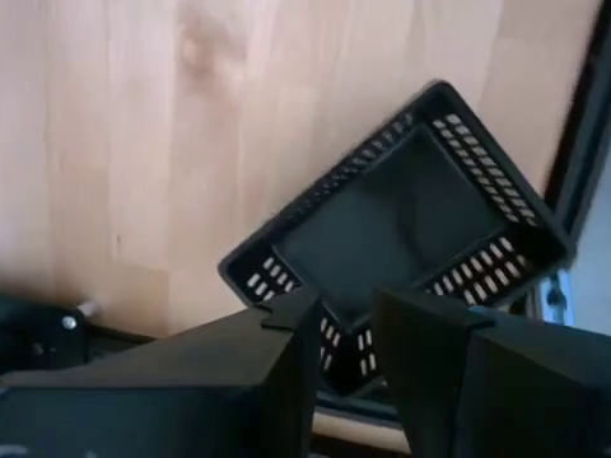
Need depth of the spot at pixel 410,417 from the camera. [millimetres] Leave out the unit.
70

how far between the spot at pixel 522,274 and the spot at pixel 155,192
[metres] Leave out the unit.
0.238

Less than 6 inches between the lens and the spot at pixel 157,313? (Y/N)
N

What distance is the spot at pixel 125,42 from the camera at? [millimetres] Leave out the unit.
266

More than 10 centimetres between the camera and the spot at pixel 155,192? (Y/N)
Y

